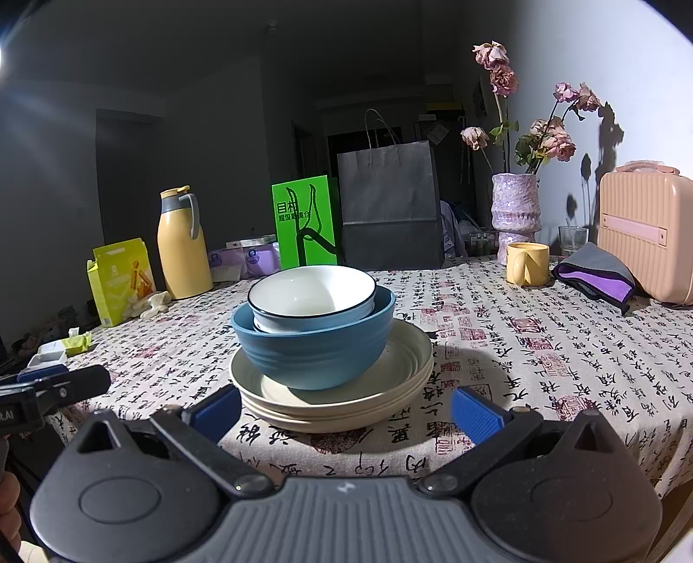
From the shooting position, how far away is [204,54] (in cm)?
229.7

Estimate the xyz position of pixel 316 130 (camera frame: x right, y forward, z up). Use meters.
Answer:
(-0.455, 4.117, 2.642)

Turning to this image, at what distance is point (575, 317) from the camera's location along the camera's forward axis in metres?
0.417

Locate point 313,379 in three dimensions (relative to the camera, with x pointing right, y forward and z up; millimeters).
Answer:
(-27, 254, -53)

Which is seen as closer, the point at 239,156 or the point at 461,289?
the point at 461,289

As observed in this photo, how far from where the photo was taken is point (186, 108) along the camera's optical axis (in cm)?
269.5

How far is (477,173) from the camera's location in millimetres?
2941

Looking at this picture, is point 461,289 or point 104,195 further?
point 104,195

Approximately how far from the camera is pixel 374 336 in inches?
10.14

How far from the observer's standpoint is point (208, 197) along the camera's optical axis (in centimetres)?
302.4

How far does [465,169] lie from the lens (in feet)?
9.931

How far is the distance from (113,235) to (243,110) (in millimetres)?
1834

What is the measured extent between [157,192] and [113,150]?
2.429 ft

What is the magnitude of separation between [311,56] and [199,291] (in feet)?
10.959

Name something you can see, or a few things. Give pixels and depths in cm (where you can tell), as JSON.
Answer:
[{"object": "blue bowl", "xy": [312, 347], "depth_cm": 23.3}, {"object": "folded cloth", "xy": [598, 275], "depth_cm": 46.2}, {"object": "pink case", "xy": [646, 234]}, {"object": "dark paper bag", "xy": [390, 204], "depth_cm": 80.3}, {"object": "yellow mug", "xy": [526, 262], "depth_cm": 57.8}, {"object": "green card", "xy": [306, 225], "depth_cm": 89.6}]

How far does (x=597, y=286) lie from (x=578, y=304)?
0.055m

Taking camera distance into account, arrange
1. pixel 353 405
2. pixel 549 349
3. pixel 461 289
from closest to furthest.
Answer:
pixel 353 405 < pixel 549 349 < pixel 461 289

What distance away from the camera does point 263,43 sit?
235.1 centimetres
